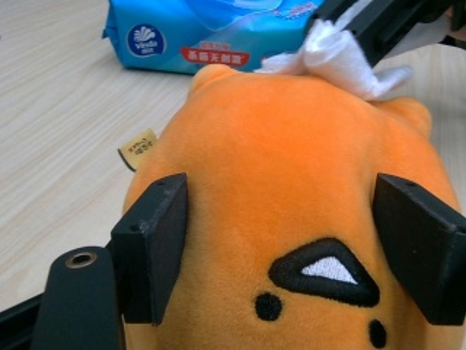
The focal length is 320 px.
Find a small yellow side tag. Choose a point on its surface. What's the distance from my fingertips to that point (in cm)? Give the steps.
Where the fingertips would meet: at (280, 196), depth: about 11.4 cm
Small yellow side tag: at (139, 148), depth: about 11.1 cm
Ahead = object depth - fingertip depth = 11.1 - 11.4 = -0.3 cm
Right of the fingertips: about -5.0 cm
Down from the fingertips: about -1.7 cm
Distance = sqrt(ahead^2 + right^2 + down^2) = sqrt((-0.3)^2 + (-5.0)^2 + (-1.7)^2) = 5.3 cm
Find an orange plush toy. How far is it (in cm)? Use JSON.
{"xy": [287, 197], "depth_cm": 8.1}
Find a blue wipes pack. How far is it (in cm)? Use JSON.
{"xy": [207, 34], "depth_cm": 26.8}
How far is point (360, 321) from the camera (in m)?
0.072
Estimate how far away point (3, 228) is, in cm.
17.5
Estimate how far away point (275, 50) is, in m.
0.272
